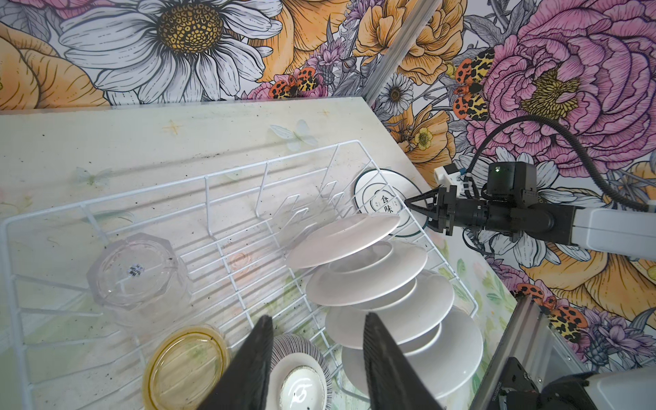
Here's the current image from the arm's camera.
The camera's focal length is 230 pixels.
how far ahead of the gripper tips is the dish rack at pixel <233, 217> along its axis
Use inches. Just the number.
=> 11
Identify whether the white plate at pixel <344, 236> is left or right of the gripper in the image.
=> right
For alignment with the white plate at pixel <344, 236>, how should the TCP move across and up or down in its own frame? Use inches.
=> right: 1 / down: 3
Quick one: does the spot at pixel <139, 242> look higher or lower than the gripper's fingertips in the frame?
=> Higher
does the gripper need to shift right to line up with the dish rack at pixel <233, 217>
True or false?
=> False
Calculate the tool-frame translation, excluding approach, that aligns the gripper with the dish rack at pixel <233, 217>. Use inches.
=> left: 6 / down: 5
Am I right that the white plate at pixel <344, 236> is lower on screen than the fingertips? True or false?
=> False
